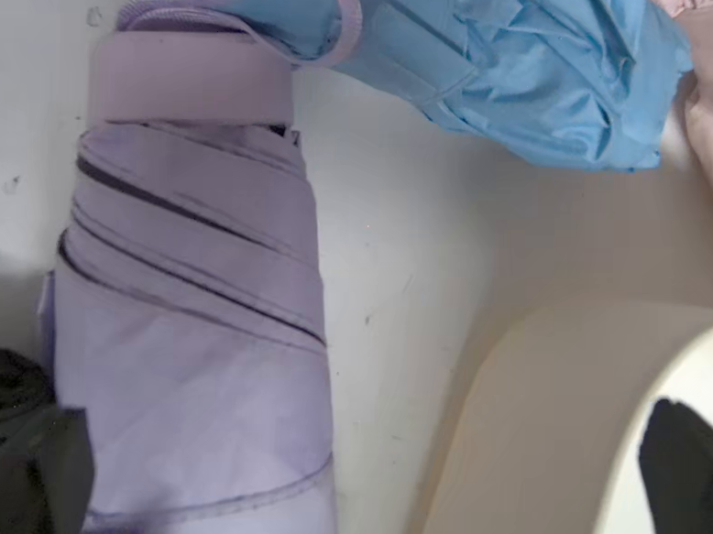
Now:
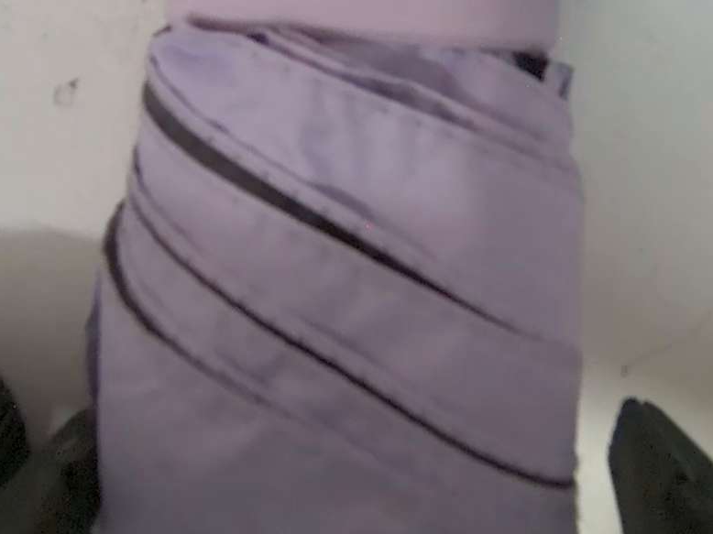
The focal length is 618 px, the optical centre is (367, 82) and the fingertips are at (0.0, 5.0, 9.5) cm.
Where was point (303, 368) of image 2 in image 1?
[174, 284]
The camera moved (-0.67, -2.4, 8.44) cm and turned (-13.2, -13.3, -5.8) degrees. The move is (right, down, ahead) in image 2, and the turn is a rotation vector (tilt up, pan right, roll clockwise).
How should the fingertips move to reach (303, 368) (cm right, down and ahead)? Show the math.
Match in image 1: (174, 284)
Lens distortion: small
With the camera's turn undone = (174, 284) rotated by (13.2, 13.3, 5.8) degrees = (318, 118)
Disparity in y = 118 − 368 = -250 px
Pixels from centre = 118 − 82 = 36 px
Depth = (focal length × move down − pixels from centre × move ahead) ÷ disparity = (618 × (-2.4) − 36 × 8.44) ÷ (-250) = (-1483.2 − 303.84) ÷ (-250) = -1787.04 ÷ (-250) = 7.1 cm
Right of the camera ≈ -0.7 cm
Down from the camera ≈ 3.1 cm
Offset = (right, down, depth) − fingertips = (-0.7, 3.1, 7.1) − (0.0, 5.0, 9.5) = (-0.7, -1.9, -2.4) cm
Between the fingers? no
